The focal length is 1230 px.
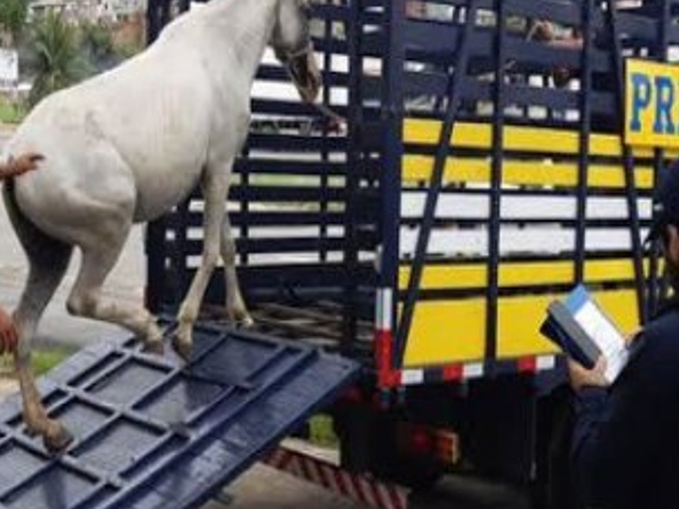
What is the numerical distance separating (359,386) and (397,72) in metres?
1.22

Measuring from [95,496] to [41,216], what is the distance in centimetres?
105

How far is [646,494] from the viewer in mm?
2432

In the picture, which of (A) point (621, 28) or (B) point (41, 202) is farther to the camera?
(A) point (621, 28)

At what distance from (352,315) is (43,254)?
1.24m

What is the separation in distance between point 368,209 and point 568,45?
1.08 meters

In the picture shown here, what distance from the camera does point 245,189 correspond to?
5.90m

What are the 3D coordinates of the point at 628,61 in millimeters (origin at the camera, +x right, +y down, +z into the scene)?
(1226, -820, 5421)

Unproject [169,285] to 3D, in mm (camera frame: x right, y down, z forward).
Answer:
(-816, 150, 5851)

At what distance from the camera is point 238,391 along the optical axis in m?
4.77

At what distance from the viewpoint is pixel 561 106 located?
17.0 feet

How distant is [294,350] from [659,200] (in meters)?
2.49

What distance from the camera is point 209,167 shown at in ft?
16.2

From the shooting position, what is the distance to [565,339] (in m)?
2.69

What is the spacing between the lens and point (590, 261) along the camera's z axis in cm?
541

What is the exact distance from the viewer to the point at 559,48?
17.0 feet

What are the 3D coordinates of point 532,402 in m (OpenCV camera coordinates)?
(0.81, 0.63, 5.27)

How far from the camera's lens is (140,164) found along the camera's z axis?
4578 mm

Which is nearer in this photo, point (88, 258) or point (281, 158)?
point (88, 258)

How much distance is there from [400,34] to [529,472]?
77.9 inches

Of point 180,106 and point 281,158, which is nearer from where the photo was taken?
point 180,106
